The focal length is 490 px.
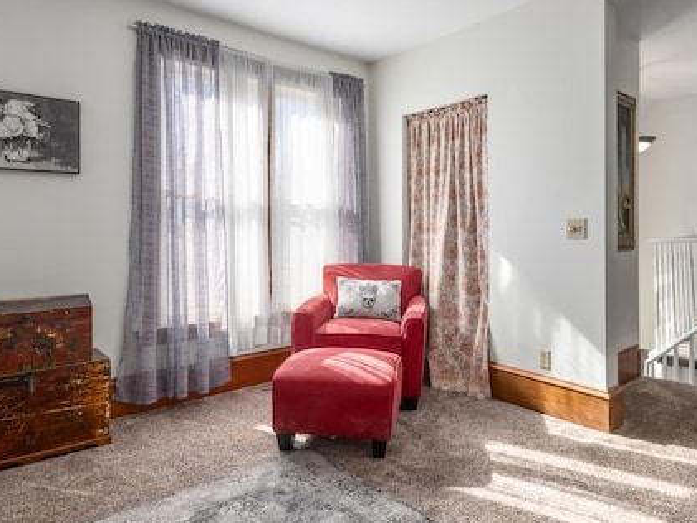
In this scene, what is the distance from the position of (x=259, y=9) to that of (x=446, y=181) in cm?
178

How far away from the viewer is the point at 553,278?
3.07 meters

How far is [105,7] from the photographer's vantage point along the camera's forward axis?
298cm

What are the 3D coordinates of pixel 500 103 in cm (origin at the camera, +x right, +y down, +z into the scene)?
(104, -109, 330)

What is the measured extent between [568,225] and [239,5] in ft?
8.32

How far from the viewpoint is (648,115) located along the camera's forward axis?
5.59m

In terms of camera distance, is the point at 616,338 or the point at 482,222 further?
the point at 482,222

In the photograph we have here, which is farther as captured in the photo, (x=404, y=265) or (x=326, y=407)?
(x=404, y=265)

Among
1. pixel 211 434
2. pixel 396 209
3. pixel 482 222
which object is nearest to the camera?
pixel 211 434

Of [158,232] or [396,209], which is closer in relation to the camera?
[158,232]

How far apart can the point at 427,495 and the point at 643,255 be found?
483 centimetres

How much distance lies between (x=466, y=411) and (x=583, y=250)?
4.06 ft

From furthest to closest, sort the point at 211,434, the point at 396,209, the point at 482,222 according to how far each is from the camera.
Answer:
1. the point at 396,209
2. the point at 482,222
3. the point at 211,434

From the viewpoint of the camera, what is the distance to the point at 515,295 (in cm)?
328

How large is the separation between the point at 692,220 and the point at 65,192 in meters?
5.91

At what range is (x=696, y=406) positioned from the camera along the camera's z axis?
10.1 ft

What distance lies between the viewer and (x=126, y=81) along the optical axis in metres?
3.08

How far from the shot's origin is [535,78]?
3.09m

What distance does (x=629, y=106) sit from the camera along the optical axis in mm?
3193

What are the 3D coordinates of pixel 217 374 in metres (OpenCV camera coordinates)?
(-0.90, 0.78, 3.44)

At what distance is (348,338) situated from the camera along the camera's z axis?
324 centimetres

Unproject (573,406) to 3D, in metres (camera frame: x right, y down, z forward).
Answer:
(1.35, 0.86, 2.94)

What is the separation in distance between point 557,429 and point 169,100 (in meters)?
3.12
